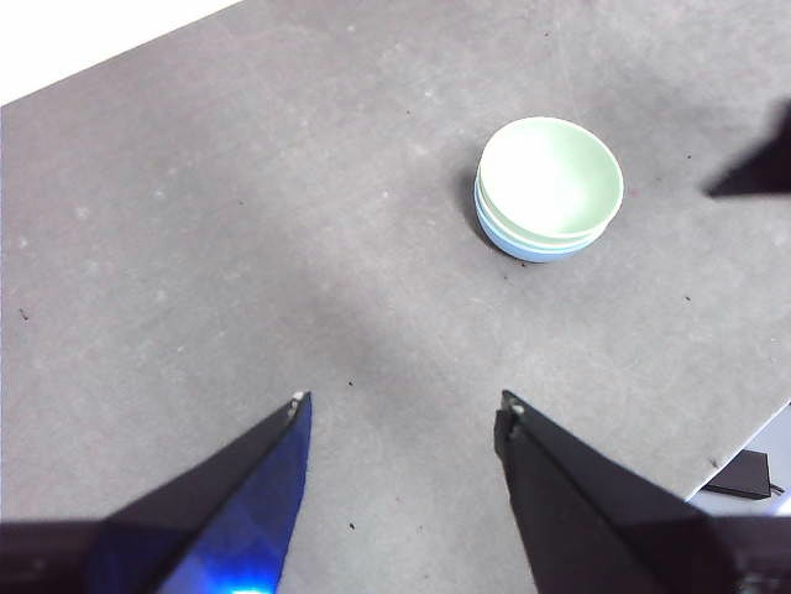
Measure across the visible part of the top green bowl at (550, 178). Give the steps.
Actual span ≈ 15.0 cm
Opposite edges: (478, 179), (622, 179)
Span in pixels = 622 - 478 = 144 px
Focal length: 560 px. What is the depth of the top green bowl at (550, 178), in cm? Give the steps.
Depth = focal length × actual span / span in pixels = 560 × 15.0 / 144 = 58.3 cm
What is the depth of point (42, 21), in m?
0.628
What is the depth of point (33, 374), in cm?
52.5
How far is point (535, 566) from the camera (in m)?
0.104
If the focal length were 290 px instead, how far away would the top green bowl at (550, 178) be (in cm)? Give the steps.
Depth = focal length × actual span / span in pixels = 290 × 15.0 / 144 = 30.2 cm
